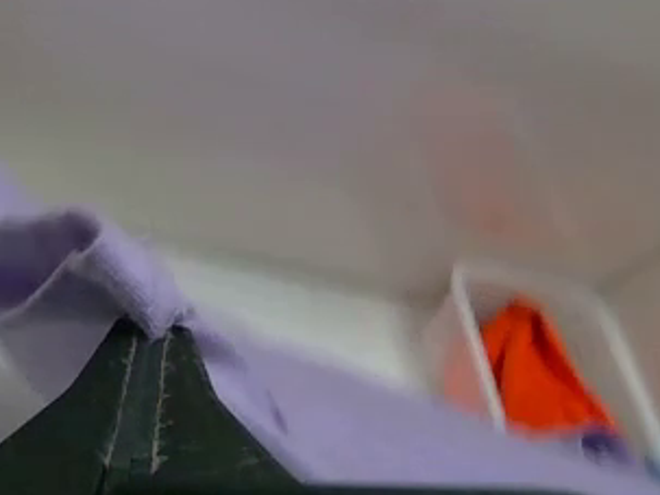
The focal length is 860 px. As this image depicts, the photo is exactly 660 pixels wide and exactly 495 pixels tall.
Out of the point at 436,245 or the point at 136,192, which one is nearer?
the point at 136,192

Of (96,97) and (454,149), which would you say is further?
(454,149)

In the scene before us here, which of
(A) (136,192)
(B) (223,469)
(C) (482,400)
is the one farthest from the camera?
(C) (482,400)

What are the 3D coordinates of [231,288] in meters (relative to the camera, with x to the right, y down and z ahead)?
(-0.102, 0.043, 0.880)

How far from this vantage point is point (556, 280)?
1094 mm

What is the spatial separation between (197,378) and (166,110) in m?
0.614

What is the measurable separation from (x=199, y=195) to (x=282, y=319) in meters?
0.174

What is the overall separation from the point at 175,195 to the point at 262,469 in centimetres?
73.4

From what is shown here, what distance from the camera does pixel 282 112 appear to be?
73.4cm

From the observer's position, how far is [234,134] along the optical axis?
743 mm

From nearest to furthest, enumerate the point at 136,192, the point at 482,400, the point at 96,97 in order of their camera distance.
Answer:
the point at 96,97
the point at 136,192
the point at 482,400

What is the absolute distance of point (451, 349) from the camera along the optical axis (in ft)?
3.207

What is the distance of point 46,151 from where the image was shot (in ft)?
2.329

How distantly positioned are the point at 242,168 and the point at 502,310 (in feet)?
1.396

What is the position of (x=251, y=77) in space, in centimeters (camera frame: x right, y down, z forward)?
(-6.4, -13.7, 68.9)

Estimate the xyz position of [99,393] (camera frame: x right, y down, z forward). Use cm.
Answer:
(-2.8, 1.8, 10.3)

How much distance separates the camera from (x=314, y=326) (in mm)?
930

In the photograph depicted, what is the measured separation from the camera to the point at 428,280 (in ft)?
3.397

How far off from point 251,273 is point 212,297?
6.7 cm

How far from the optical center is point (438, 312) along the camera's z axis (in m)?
1.020

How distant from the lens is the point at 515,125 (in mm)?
817

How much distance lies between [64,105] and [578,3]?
16.19 inches

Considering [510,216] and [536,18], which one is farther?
[510,216]
